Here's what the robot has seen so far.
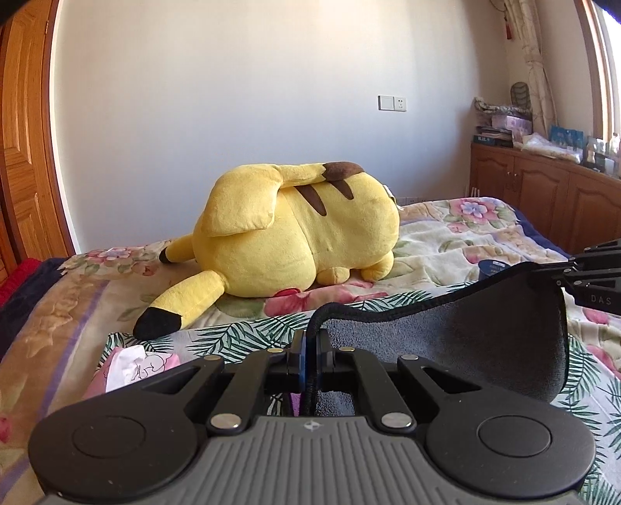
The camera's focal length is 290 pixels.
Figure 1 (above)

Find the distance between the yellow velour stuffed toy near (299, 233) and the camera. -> About 481 millimeters from the camera.
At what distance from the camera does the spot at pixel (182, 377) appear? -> Roughly 79 millimeters from the viewpoint.
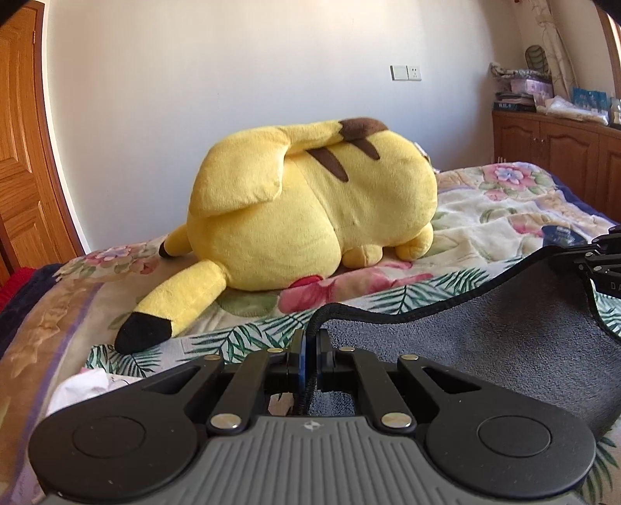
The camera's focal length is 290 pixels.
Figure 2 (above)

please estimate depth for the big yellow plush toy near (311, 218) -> 370 millimeters or so.
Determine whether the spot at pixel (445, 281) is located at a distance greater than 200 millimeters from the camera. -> yes
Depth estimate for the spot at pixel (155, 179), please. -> It's about 1248 millimeters away.
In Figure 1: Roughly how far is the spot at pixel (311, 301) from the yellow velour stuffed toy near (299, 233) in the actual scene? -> 115 millimeters
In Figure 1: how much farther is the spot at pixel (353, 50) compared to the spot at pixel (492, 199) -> 330 millimeters behind.
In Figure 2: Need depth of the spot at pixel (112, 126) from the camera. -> 1060 millimeters from the camera.
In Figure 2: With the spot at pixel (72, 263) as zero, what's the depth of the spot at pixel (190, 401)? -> Something like -465 millimeters.
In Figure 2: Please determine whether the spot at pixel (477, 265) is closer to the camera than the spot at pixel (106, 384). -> no
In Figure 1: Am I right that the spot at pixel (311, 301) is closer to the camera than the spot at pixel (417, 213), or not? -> yes
